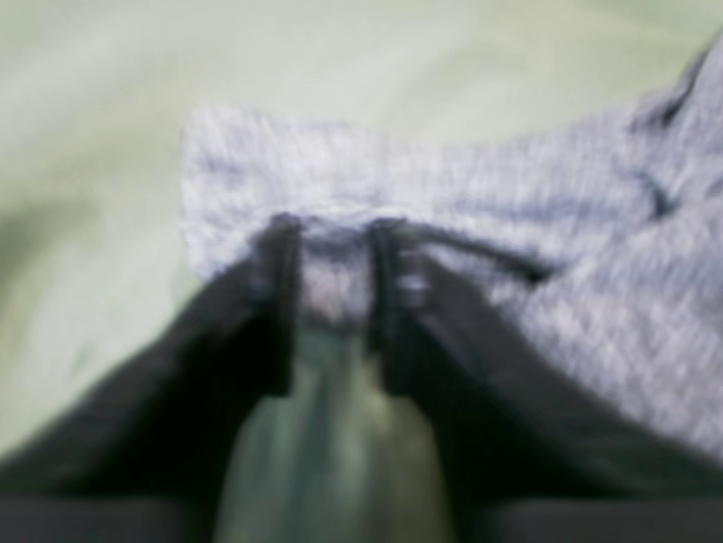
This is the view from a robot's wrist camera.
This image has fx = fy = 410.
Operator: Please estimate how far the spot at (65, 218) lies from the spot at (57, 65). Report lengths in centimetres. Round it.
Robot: around 7 cm
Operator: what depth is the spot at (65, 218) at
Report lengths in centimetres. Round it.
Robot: around 14 cm
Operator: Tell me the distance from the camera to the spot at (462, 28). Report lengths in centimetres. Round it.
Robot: around 18 cm
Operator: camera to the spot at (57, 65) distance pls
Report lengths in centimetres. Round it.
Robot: around 16 cm
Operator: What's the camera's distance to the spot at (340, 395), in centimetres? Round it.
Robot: around 12 cm
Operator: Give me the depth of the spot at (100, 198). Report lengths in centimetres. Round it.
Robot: around 14 cm
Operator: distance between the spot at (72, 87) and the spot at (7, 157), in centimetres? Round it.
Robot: around 4 cm
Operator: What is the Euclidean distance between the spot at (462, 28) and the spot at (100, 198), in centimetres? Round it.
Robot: around 16 cm
